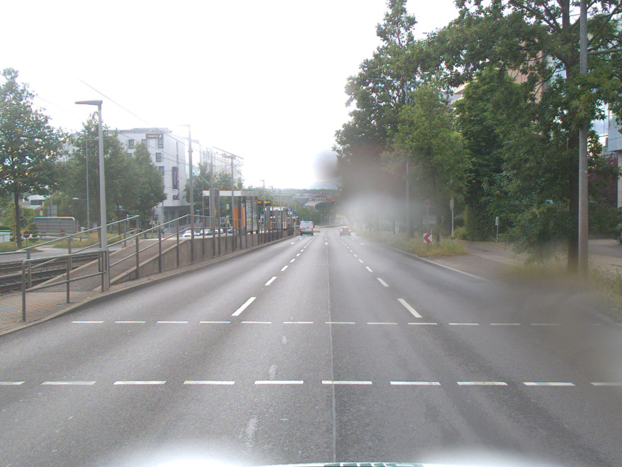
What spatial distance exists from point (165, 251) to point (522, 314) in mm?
13103

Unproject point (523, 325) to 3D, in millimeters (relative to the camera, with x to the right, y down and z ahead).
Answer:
(3501, 1441, 10189)

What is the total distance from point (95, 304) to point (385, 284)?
805 cm

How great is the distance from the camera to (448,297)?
14485 mm

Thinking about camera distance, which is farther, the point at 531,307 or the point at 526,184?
the point at 526,184

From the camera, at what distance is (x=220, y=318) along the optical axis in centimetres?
1101

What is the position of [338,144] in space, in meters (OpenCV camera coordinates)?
(2.07, -6.44, 47.85)

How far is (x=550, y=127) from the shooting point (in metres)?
16.8

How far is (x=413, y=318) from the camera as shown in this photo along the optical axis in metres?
11.0

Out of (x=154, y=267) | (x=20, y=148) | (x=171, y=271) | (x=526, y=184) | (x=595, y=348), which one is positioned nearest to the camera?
(x=595, y=348)

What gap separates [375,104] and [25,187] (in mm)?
27981

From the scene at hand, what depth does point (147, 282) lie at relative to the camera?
657 inches

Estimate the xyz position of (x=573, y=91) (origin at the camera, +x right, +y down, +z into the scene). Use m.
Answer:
(5.68, -2.92, 13.32)

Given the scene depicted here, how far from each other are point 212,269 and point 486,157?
3063 cm

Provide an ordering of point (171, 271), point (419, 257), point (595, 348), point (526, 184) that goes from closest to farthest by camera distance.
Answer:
point (595, 348) → point (526, 184) → point (171, 271) → point (419, 257)

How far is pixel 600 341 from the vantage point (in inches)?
343

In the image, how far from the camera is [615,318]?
10.8 m

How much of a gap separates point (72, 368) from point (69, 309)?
4.95 m

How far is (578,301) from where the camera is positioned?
12.5m

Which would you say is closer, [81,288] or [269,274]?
[81,288]

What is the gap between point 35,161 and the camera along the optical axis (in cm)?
5364

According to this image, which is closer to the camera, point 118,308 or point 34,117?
point 118,308

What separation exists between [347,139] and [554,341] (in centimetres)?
3689
